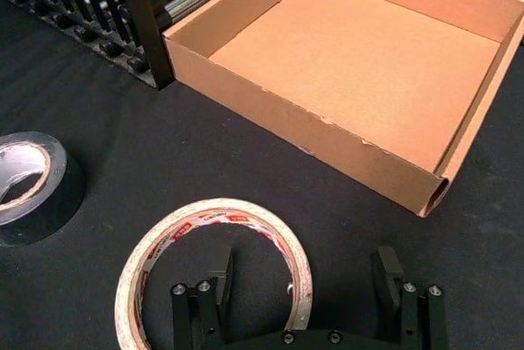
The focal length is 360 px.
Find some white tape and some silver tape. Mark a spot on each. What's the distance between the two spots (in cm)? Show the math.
White tape: pixel (211, 216), depth ≈ 19.8 cm
Silver tape: pixel (64, 192), depth ≈ 19.0 cm
Difference across the image ≈ 7.9 cm
Depth difference = 19.8 - 19.0 = 0.8 cm
Total distance = sqrt(difference across the image^2 + depth difference^2) = sqrt(7.9^2 + 0.8^2) = 7.9 cm
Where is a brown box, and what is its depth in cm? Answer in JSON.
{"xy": [271, 102], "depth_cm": 21.4}
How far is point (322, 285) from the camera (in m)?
0.18
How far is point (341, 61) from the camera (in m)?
0.28
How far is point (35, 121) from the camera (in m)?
0.24
